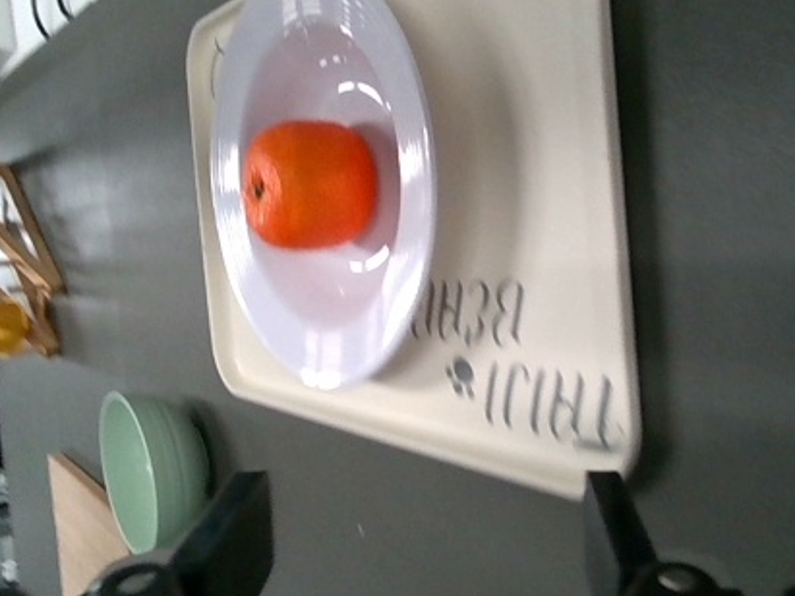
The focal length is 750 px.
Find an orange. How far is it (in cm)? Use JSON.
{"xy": [310, 173], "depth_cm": 36.6}
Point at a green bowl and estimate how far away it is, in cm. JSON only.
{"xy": [155, 463], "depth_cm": 56.4}
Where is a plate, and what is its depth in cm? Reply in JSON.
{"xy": [320, 51], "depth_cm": 41.1}
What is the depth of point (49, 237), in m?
0.935
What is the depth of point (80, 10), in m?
0.762
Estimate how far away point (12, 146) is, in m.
1.041
